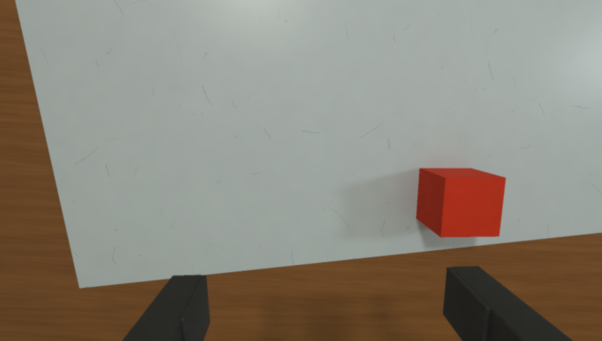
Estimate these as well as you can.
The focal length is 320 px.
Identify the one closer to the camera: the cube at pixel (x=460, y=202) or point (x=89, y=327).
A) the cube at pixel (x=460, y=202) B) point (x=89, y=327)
A
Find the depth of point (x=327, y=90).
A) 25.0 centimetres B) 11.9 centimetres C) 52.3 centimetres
A
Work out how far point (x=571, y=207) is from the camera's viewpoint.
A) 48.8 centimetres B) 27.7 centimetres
B
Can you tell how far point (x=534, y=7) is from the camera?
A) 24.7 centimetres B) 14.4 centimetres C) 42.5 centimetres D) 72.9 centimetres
A
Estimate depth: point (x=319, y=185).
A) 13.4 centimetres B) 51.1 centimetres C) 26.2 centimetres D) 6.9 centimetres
C
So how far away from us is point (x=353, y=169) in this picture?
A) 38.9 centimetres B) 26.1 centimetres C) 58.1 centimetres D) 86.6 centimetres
B
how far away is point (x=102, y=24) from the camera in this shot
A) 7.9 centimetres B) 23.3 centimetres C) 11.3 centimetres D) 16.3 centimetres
B
